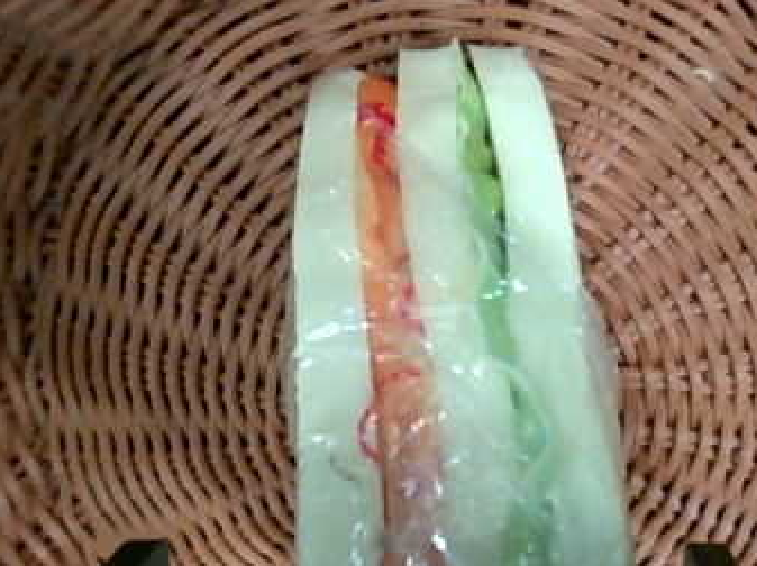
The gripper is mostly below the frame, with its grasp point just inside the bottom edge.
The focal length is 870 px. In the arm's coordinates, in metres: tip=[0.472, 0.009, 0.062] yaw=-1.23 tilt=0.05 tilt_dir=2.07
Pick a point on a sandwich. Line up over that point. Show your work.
Sandwich: pixel (445, 470)
Going straight down, the gripper lands at: (433, 555)
Gap right in the picture ≈ 0.006 m
Gap up in the picture ≈ 0.029 m
Picture right, in the arm's axes = (cos(yaw), sin(yaw)) = (cos(-1.23), sin(-1.23)) = (0.334, -0.942)
Picture up, in the arm's axes = (-sin(yaw), cos(yaw)) = (0.942, 0.334)
Move = gap right * picture right + gap up * picture up = 0.006 * (0.334, -0.942) + 0.029 * (0.942, 0.334) = (0.029, 0.004) m
Goal = tip + move = (0.472, 0.009) + (0.029, 0.004) = (0.501, 0.013) m
Distance to move = sqrt(0.029^2 + 0.004^2) = 0.029 m
Lined up before moving (within 0.02 m)? 0.029 >= 0.02, so no
